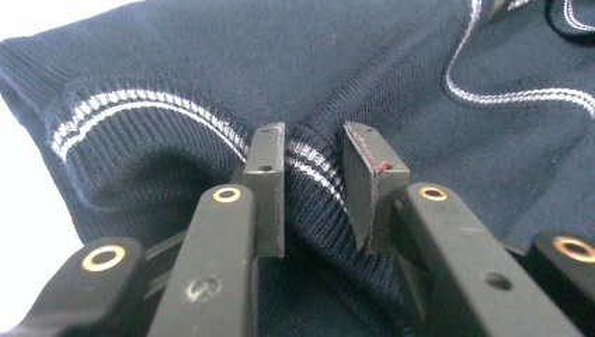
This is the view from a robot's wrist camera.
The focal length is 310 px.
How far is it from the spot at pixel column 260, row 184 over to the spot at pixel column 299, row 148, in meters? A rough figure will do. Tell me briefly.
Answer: Straight line: 0.03 metres.
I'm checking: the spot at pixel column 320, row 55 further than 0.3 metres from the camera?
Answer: no
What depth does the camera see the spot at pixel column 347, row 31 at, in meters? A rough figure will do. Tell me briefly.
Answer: Roughly 0.15 metres from the viewpoint.
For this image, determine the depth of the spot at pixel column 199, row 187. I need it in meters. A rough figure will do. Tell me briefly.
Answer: Maybe 0.11 metres.
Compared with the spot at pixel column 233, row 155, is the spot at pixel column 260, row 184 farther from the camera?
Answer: no
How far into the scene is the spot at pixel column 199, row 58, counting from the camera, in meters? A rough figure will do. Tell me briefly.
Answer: Estimated at 0.12 metres.
